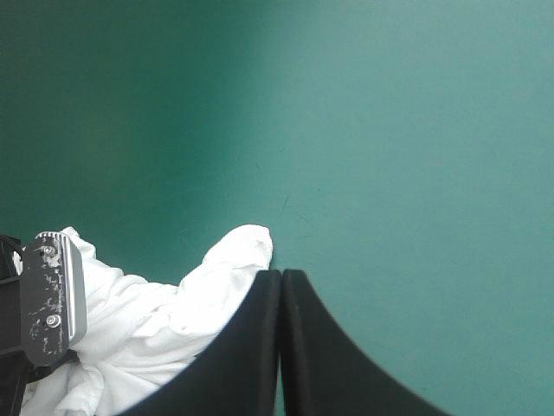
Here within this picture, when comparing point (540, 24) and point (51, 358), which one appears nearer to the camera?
point (51, 358)

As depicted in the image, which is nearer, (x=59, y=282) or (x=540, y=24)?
(x=59, y=282)

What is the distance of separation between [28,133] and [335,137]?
1.211 feet

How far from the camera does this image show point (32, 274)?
0.249 m

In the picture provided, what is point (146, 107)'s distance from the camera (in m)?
0.526

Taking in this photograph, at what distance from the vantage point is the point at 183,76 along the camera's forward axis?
54.0cm

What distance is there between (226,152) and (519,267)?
12.76 inches

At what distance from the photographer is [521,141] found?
0.468 m

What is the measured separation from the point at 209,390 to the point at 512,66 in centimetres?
55.5

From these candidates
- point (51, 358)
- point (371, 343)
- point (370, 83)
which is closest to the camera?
point (51, 358)

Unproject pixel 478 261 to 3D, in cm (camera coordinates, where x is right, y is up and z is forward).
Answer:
(19.8, -7.2, 42.2)

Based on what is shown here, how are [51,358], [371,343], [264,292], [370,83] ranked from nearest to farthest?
1. [264,292]
2. [51,358]
3. [371,343]
4. [370,83]

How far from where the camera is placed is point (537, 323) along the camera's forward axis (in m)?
0.395

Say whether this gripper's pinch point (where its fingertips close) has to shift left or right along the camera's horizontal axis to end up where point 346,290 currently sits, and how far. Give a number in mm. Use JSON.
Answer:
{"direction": "right", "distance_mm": 68}

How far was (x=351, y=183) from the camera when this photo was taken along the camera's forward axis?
0.465m

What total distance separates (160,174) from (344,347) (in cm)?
43.3

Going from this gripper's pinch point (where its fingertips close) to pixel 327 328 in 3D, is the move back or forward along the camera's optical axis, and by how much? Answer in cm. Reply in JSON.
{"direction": "back", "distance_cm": 3.5}

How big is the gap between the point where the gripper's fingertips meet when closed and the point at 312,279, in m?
0.313

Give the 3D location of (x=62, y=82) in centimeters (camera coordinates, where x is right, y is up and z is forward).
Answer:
(-27.1, 13.4, 54.9)

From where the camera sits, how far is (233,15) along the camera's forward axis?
57.3 cm

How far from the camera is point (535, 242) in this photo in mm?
425

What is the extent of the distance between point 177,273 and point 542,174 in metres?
0.393

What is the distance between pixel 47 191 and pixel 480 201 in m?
0.473

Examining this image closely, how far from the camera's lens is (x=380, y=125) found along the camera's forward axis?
19.33 inches

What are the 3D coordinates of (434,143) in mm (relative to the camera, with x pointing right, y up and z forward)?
(175, 49, 477)

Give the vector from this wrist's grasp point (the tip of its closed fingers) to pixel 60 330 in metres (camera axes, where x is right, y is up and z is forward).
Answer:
(-0.119, -0.046, 0.114)
